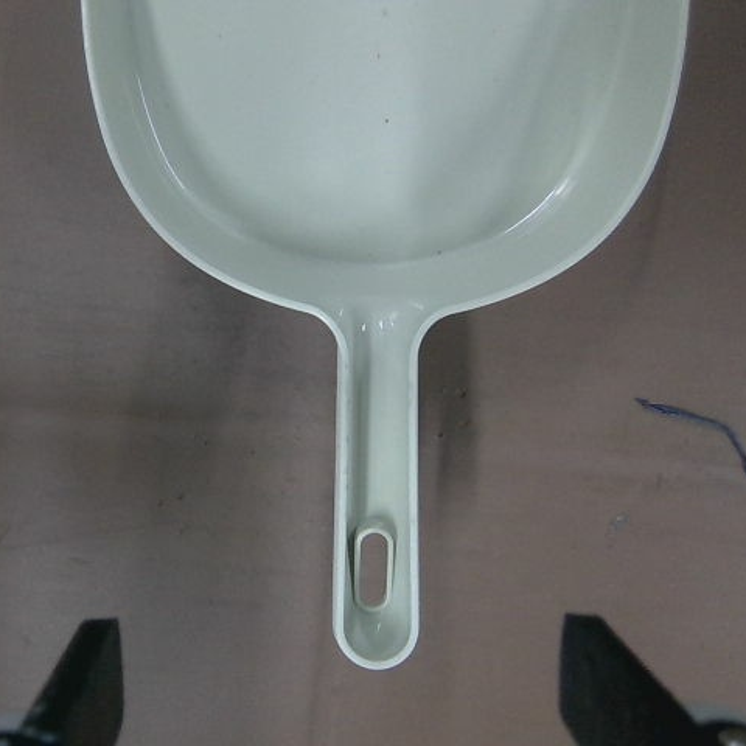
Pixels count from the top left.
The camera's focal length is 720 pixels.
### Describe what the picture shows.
A pale plastic dustpan-like object with a slotted handle lies on a brownish surface, with a thin dark blue strand to the right and two dark gripper fingers at the bottom corners.

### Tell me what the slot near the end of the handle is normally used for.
Hanging it up

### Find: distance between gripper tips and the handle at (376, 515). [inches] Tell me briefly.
roughly 4.1 inches

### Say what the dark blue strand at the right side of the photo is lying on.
The dark blue strand is lying on the brownish surface.

